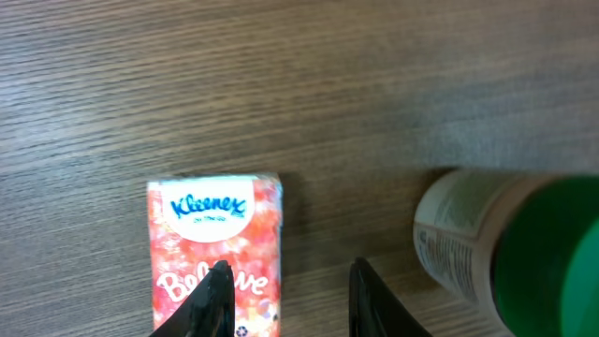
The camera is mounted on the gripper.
Q1. If the packet located at (x=215, y=214) drifted to the left in the image, would it gain clearance from the green lid?
A1. yes

Q2. Suppose a robot must pull the green lid, not push it, so it lines up with the image centre. Which side of the green lid should the gripper hold, left or right?
A2. left

Q3. Trimming a strip off just one side edge, which side, right or left, would you crop to cut out the bottle located at (x=506, y=224) but keep the packet located at (x=215, y=214)?
A3. right

